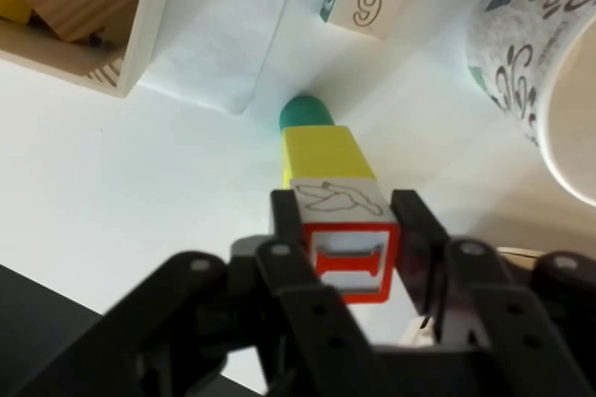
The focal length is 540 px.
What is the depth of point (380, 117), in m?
0.305
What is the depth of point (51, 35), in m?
0.274
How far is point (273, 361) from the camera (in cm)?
10.9
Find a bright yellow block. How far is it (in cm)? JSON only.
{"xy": [322, 150], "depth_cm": 21.1}
